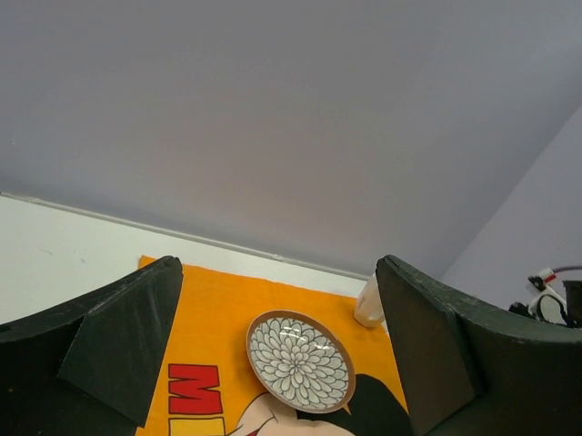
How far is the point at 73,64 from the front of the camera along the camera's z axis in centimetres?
59.6

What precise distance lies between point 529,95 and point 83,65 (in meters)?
0.934

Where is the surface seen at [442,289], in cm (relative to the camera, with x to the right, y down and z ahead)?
(4.3, 1.9, 10.3)

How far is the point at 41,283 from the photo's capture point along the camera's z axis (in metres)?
0.538

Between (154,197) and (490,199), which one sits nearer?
(154,197)

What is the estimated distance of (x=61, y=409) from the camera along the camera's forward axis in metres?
0.074

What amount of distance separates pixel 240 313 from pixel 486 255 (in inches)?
29.13

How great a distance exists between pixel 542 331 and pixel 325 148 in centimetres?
74.2

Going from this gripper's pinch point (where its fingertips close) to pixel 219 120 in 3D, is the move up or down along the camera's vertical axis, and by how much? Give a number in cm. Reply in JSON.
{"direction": "up", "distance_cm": 22.0}

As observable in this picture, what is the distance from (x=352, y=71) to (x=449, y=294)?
68.7 cm

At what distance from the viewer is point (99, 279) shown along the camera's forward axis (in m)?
0.596

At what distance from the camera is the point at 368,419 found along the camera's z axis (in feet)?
1.950

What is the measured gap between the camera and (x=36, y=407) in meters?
0.068

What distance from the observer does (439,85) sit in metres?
0.758

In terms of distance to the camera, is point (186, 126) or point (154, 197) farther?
point (154, 197)

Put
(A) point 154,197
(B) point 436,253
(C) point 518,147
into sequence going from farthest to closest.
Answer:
(B) point 436,253, (C) point 518,147, (A) point 154,197

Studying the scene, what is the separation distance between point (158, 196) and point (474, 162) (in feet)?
2.509

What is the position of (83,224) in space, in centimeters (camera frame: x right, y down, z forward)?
(-41.2, 0.3, 69.0)

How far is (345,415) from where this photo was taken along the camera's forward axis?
578 millimetres

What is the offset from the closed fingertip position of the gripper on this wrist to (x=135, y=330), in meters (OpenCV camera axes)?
(-0.042, 0.016, -0.042)

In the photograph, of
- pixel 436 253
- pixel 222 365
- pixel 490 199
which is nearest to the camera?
pixel 222 365

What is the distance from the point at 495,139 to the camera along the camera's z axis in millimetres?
869

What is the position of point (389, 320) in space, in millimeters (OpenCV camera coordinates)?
(37, 37, 136)

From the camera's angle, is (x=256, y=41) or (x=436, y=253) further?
(x=436, y=253)

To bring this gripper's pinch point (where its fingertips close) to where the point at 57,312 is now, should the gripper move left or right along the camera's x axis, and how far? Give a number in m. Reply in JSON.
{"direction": "left", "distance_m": 0.053}

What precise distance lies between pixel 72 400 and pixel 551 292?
62.7 cm

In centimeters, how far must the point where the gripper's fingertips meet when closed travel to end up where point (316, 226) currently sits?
75.7
